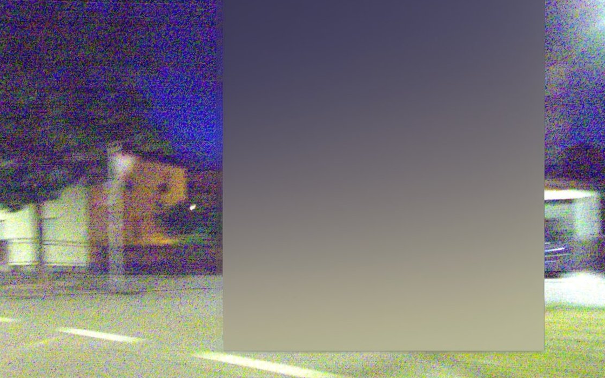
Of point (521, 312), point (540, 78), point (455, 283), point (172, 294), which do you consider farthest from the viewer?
point (455, 283)

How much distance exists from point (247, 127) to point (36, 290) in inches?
408

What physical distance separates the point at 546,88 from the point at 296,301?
5310 mm

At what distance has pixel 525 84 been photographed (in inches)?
329

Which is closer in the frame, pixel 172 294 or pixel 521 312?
pixel 521 312

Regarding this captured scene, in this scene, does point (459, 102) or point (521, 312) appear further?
point (459, 102)

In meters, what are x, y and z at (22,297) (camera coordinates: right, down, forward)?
(-6.63, 2.49, 11.97)

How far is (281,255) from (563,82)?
1011cm

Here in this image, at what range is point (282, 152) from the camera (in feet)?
66.9

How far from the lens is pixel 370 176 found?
19217mm

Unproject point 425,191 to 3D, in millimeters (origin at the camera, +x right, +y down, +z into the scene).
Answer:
(3248, 86, 15021)

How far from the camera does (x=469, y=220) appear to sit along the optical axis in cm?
1804

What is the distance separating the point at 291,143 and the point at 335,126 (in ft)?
5.77

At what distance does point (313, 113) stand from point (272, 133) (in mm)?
1724

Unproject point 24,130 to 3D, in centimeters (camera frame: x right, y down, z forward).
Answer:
(-765, -160, 1412)

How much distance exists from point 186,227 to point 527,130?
14901 millimetres

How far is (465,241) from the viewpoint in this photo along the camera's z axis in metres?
18.0

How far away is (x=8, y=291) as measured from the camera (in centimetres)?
1279

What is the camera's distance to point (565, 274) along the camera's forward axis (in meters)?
14.3

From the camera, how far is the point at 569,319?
6885 mm

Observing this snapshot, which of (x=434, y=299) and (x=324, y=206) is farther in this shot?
(x=324, y=206)

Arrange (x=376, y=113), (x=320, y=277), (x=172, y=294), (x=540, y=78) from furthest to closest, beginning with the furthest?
(x=376, y=113) > (x=320, y=277) > (x=172, y=294) > (x=540, y=78)

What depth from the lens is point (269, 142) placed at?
67.6 ft
